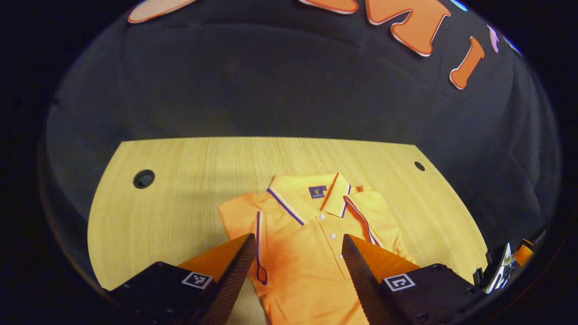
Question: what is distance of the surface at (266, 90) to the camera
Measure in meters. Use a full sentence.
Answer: The estimated depth of the surface at (266, 90) from the camera is 0.36 meters.

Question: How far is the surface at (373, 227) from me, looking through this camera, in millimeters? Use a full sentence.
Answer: The depth of the surface at (373, 227) is 289 millimeters.

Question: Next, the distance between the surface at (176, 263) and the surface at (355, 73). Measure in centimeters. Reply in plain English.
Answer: Straight-line distance, the surface at (176, 263) to the surface at (355, 73): 57 centimeters.

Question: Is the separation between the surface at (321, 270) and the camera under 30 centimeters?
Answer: yes

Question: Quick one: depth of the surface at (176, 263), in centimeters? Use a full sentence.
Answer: The z-distance from the camera to the surface at (176, 263) is 18 centimeters.

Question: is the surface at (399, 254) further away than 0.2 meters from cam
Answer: yes

